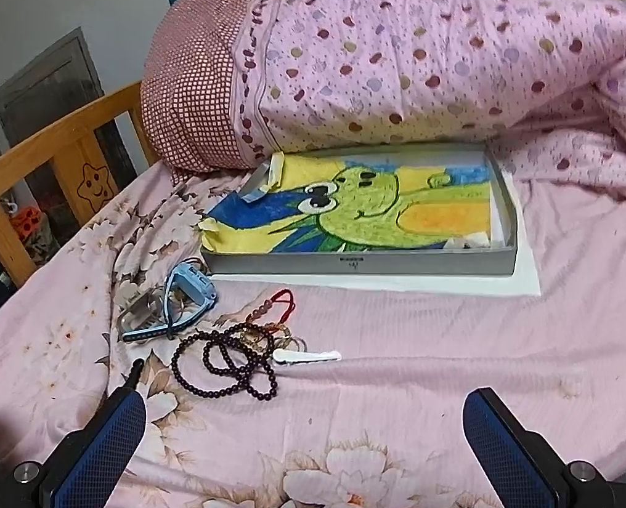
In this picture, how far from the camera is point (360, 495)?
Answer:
Around 20.1 cm.
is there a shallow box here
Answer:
Yes
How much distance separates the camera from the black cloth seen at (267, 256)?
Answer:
I don't see any black cloth in this image.
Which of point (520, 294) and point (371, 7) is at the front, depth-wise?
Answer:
Point (520, 294), it seems.
